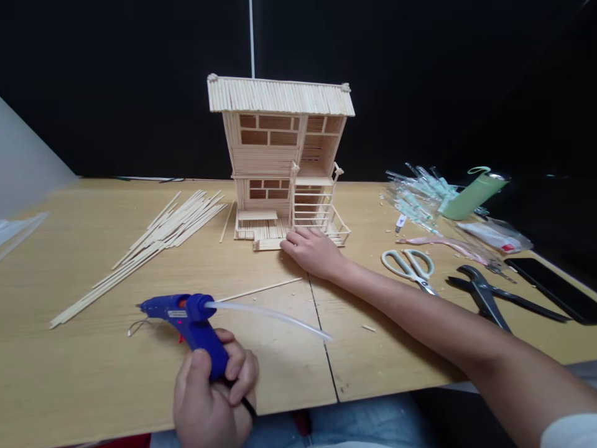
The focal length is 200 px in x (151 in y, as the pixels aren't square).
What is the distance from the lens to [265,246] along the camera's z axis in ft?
1.339

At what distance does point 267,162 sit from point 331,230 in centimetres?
24.5

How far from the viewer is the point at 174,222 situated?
17.58 inches

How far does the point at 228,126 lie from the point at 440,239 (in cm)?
55.4

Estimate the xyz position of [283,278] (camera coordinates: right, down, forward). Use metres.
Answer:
(-0.028, 0.130, 0.350)

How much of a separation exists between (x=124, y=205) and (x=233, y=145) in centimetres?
41.1

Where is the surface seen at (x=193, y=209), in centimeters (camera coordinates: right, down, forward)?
(-26.7, -4.9, 49.5)

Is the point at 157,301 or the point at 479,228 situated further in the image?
the point at 479,228

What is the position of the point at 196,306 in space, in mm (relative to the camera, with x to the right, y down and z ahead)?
(-98, 104, 185)

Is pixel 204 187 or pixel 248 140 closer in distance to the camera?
pixel 248 140

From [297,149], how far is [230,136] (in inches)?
4.34

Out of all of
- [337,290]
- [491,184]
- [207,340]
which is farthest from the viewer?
[491,184]

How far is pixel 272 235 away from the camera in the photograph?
436 mm

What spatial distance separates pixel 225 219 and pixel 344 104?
374mm

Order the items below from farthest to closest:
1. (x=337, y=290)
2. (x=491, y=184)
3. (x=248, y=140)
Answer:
(x=491, y=184) > (x=248, y=140) > (x=337, y=290)

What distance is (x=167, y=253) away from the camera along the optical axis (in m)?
0.374

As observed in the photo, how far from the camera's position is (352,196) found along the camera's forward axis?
0.614 m

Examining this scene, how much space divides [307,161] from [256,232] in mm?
246

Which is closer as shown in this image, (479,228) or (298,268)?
(298,268)

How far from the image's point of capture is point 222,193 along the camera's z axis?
1.879 ft

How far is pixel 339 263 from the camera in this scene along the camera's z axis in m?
0.310

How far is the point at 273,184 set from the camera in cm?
41.2

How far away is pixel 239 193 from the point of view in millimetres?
415
